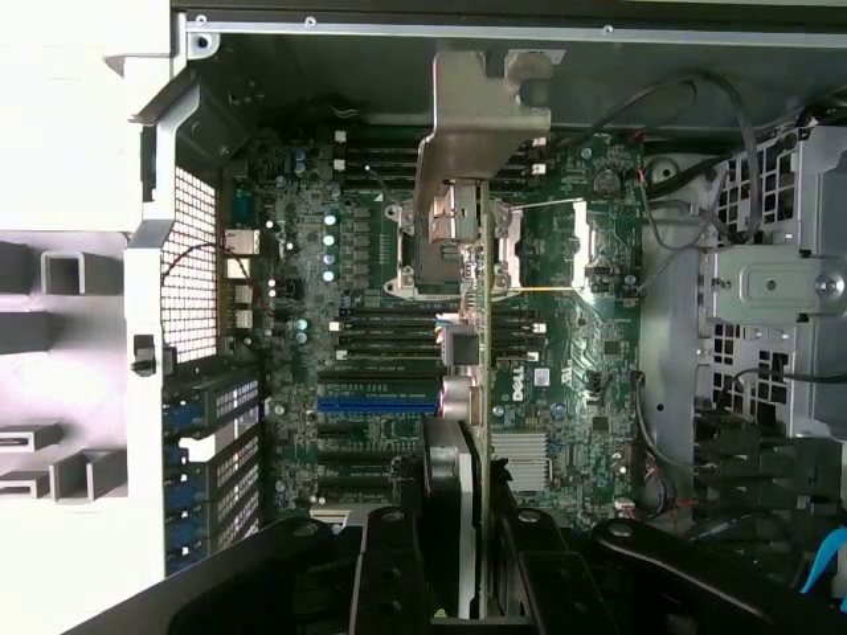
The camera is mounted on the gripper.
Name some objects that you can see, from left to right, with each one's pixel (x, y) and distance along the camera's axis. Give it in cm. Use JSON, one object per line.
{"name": "green motherboard", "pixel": [344, 307], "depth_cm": 37.8}
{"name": "black cable", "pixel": [655, 87], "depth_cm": 30.4}
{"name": "black cable", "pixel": [675, 183], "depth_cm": 40.6}
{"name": "black cable", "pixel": [711, 529], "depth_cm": 33.1}
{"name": "black cable", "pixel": [747, 128], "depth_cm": 31.0}
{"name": "blue cable", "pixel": [821, 554], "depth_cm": 31.8}
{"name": "black cable", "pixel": [838, 377], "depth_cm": 31.9}

